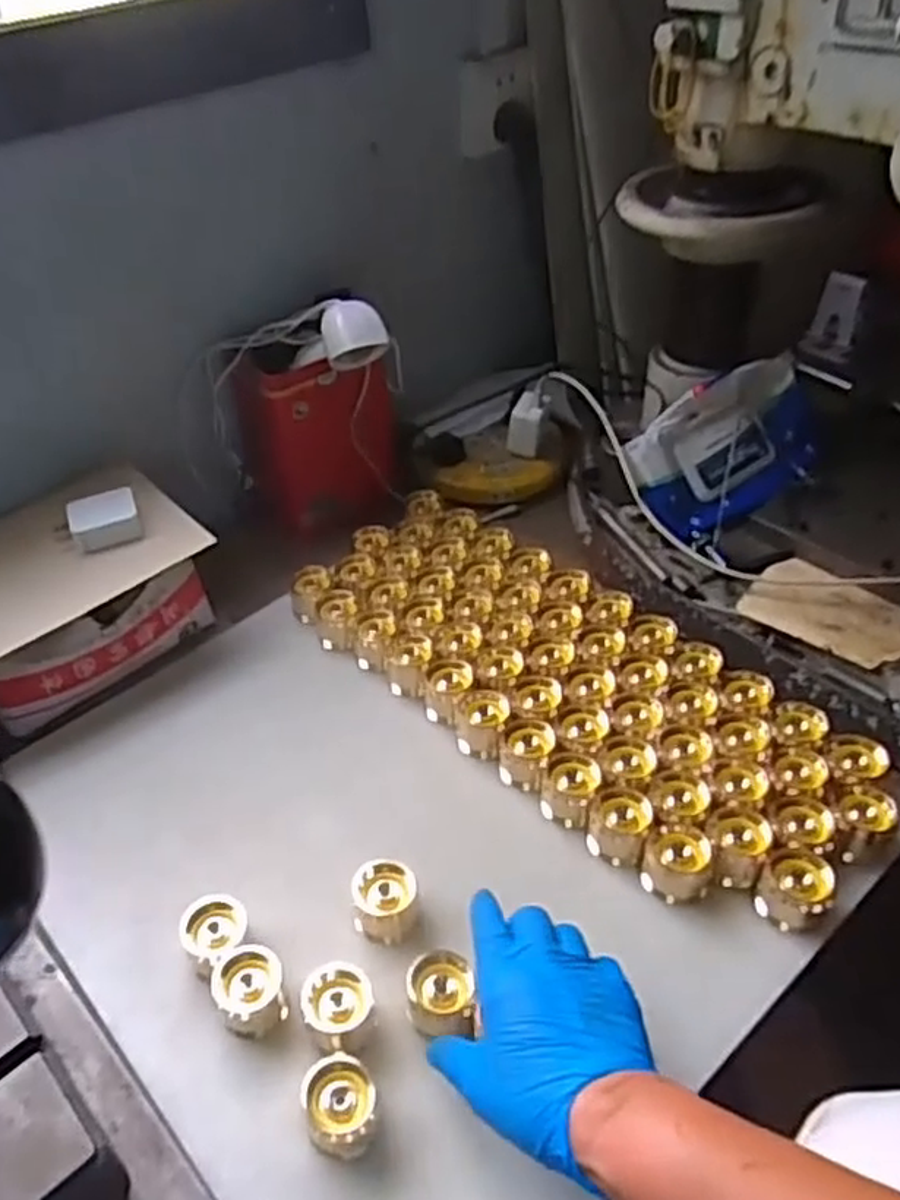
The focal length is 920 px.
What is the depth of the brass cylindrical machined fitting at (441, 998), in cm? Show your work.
Edges: (440, 949), (440, 1036)
Actual size: about 5.1 cm
Size in pixels = 1036 - 949 = 87 px
Depth = focal length * actual size / size in pixels = 920 * 5.1 / 87 = 53.9 cm
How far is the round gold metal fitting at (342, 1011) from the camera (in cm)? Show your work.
Edges: (336, 961), (336, 1051)
Actual size: about 5.2 cm
Size in pixels = 1051 - 961 = 90 px
Depth = focal length * actual size / size in pixels = 920 * 5.2 / 90 = 53.2 cm
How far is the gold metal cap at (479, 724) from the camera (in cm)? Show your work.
Edges: (482, 689), (482, 760)
Actual size: about 5.4 cm
Size in pixels = 760 - 689 = 71 px
Depth = focal length * actual size / size in pixels = 920 * 5.4 / 71 = 70.0 cm
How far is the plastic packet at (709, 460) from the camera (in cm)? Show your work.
Edges: (643, 494), (808, 400)
Actual size: about 16.7 cm
Size in pixels = sqrt((808 - 643)^2 + (494 - 400)^2) = 190 px
Depth = focal length * actual size / size in pixels = 920 * 16.7 / 190 = 80.9 cm
